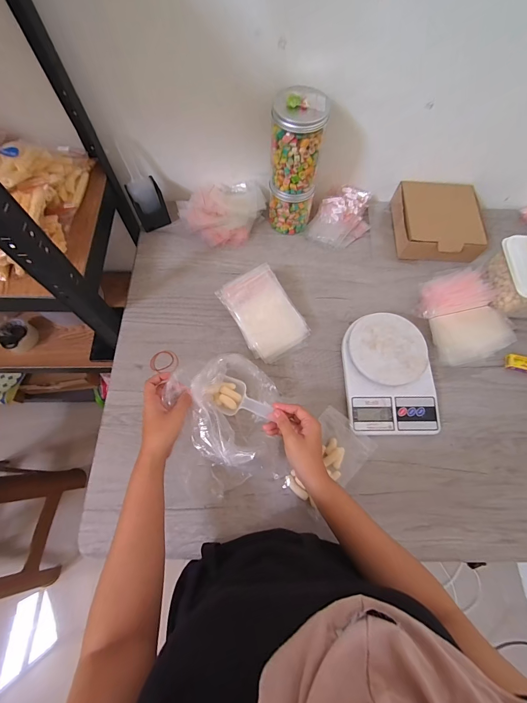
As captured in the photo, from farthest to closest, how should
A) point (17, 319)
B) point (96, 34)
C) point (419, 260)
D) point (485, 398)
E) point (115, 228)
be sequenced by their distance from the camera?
point (17, 319) → point (115, 228) → point (419, 260) → point (485, 398) → point (96, 34)

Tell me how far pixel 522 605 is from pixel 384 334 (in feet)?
4.197

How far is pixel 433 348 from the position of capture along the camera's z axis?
590 millimetres

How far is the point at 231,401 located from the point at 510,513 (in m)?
0.500

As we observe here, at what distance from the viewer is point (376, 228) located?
0.702 m

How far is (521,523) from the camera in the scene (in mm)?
514

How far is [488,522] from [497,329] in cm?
32.9

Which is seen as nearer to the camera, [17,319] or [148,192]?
[148,192]

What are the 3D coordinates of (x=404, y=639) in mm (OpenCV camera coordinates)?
(93, 191, 206)

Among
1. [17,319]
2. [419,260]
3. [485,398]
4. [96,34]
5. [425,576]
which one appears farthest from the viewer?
[17,319]

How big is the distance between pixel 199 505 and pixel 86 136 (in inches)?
27.00

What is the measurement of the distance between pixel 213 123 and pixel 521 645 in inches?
69.75

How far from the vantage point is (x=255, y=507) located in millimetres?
488

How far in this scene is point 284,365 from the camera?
0.582m

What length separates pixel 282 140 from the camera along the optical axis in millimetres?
505

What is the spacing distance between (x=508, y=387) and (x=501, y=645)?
1.102 meters

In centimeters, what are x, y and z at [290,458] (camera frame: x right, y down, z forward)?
(3.7, 14.9, 43.2)

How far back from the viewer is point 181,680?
239 mm

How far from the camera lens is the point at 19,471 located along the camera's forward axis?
3.775 ft

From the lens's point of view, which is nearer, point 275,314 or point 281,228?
point 275,314

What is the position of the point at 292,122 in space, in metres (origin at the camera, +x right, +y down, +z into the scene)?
(0.045, -0.357, 0.484)

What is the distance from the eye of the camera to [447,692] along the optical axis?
0.615 ft

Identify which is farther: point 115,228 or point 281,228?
point 115,228
